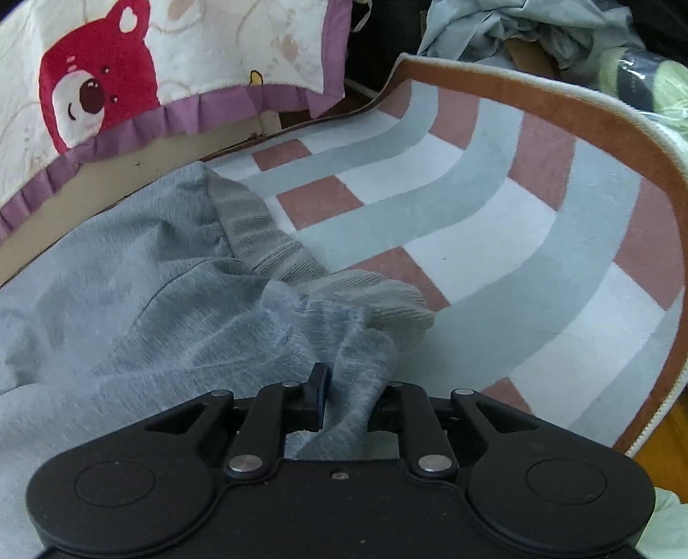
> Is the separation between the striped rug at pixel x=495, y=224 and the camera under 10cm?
No.
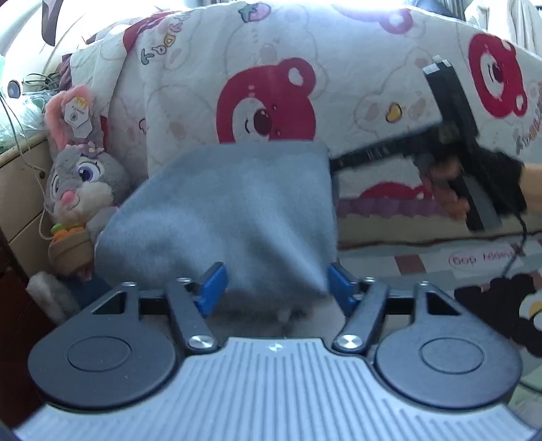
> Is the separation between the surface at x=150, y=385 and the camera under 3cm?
No.
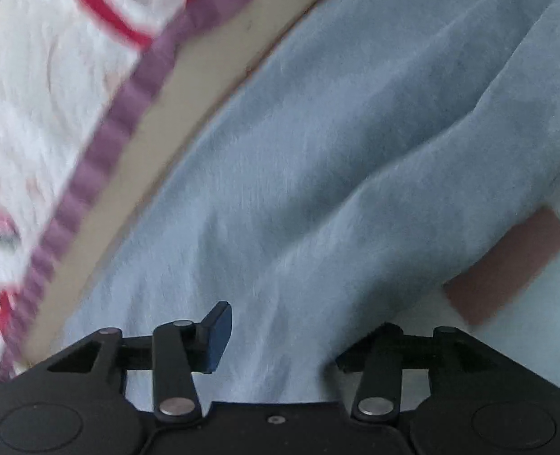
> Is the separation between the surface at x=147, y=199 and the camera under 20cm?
No.
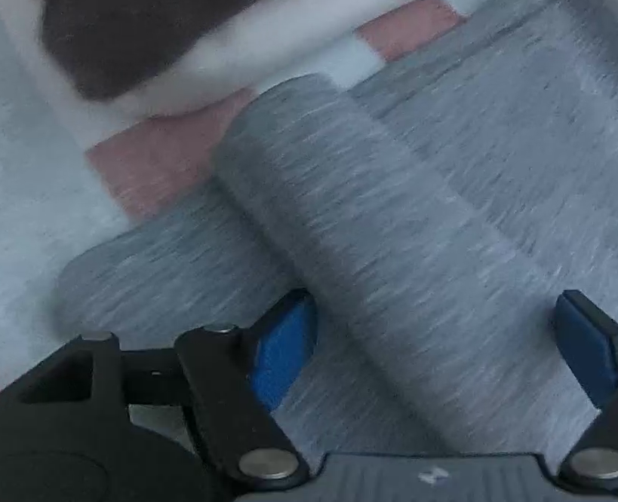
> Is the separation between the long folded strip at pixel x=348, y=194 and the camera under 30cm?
Yes.
